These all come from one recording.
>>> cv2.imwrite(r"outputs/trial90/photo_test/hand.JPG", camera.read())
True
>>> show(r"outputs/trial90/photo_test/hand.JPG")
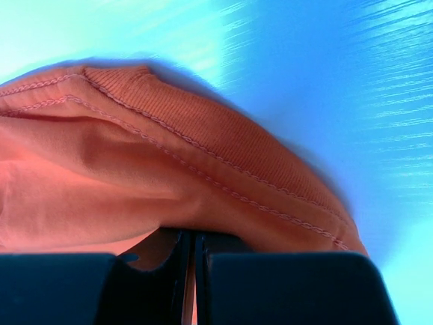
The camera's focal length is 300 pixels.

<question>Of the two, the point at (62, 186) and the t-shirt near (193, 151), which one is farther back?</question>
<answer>The point at (62, 186), I'd say.</answer>
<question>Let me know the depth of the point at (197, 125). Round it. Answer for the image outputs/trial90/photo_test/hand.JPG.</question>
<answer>Estimated at 11 centimeters.</answer>
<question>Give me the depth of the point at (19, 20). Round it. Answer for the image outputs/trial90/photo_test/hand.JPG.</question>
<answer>Approximately 10 centimeters.</answer>
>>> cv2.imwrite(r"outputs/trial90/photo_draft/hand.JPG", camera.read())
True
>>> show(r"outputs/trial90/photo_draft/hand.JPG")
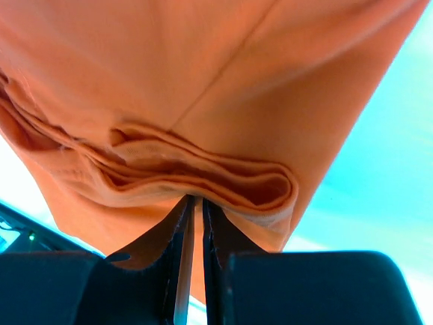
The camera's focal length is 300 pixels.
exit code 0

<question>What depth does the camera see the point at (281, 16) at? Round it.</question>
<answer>Roughly 7 centimeters from the viewpoint.</answer>
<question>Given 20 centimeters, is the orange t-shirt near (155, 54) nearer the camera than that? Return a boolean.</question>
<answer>True</answer>
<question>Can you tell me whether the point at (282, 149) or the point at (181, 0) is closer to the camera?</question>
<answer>Looks like the point at (181, 0).</answer>
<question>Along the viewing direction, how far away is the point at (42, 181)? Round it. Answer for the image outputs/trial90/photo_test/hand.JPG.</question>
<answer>Close to 14 centimeters.</answer>
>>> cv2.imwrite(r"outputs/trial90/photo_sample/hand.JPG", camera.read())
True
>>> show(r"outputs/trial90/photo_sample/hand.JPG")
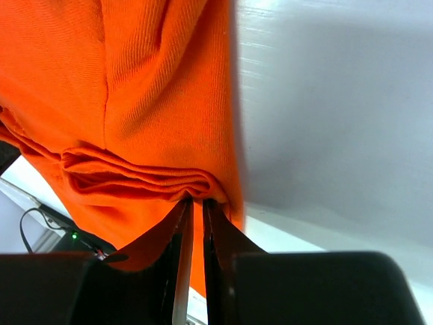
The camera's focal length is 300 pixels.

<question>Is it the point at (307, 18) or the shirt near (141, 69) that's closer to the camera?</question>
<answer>It looks like the point at (307, 18) is nearer.</answer>
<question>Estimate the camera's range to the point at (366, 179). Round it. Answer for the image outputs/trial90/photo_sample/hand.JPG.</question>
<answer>It's 9 centimeters away.</answer>
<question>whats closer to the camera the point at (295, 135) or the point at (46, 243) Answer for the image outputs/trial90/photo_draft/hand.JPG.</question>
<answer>Pretty sure it's the point at (295, 135).</answer>
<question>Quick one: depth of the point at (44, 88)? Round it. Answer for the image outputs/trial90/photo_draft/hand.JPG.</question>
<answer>The point at (44, 88) sits about 13 centimeters away.</answer>
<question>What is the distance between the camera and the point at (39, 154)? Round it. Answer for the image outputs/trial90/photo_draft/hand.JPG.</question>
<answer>It's about 16 centimeters away.</answer>
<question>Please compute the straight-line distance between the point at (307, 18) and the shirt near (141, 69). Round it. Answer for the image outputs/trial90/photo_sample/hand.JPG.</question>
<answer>Roughly 6 centimeters in a straight line.</answer>
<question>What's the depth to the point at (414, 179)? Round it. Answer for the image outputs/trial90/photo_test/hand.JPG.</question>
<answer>Looks like 11 centimeters.</answer>
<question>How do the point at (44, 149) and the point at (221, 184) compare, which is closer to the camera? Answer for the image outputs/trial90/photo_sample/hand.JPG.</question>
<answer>The point at (221, 184) is nearer the lens.</answer>
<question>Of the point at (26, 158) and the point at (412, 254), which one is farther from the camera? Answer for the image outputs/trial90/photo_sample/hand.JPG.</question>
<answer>The point at (26, 158), I'd say.</answer>
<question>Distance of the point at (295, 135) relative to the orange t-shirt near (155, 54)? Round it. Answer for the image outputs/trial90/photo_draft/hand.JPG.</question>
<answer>5 centimeters</answer>
